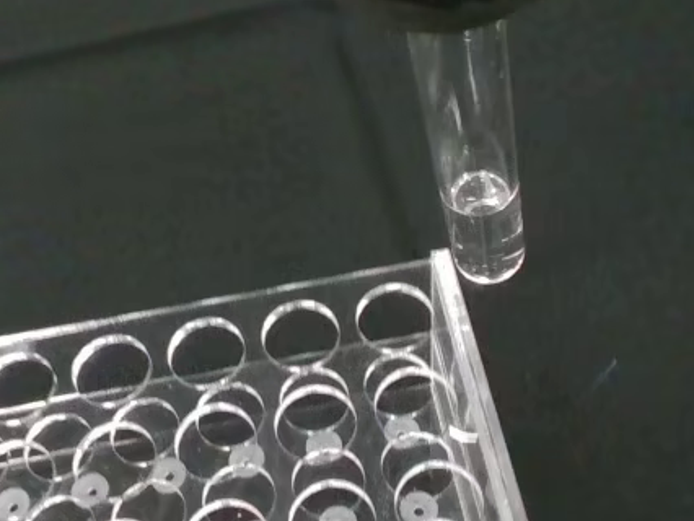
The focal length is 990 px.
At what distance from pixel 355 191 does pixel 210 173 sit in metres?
0.056

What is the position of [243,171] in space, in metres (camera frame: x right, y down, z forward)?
(-0.039, -0.034, 0.375)

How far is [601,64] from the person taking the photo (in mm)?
395

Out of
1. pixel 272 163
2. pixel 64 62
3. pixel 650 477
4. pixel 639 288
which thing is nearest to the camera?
pixel 650 477

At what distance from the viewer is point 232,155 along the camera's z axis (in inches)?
14.97

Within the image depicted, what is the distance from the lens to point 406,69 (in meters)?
0.401

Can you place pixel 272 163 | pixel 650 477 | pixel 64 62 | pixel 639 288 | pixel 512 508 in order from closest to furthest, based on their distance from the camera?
pixel 512 508 < pixel 650 477 < pixel 639 288 < pixel 272 163 < pixel 64 62

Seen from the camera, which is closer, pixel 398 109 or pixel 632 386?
pixel 632 386

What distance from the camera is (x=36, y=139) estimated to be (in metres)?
0.393

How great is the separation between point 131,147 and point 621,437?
0.690ft

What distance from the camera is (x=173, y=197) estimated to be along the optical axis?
1.213ft

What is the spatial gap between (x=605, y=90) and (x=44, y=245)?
0.218 metres

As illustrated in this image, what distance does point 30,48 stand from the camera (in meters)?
0.424

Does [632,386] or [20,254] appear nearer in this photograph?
[632,386]

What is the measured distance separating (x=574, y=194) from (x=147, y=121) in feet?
0.547

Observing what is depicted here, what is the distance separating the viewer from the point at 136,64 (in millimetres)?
414

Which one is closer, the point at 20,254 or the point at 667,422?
the point at 667,422

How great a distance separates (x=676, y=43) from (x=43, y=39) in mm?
260

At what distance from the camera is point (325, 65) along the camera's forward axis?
1.329 ft

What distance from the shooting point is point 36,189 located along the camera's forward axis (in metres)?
0.377

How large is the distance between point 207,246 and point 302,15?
12.4 centimetres

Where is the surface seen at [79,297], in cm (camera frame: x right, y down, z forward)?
(-9.4, 1.3, 34.6)

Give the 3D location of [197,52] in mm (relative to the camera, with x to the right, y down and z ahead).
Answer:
(-62, -86, 415)
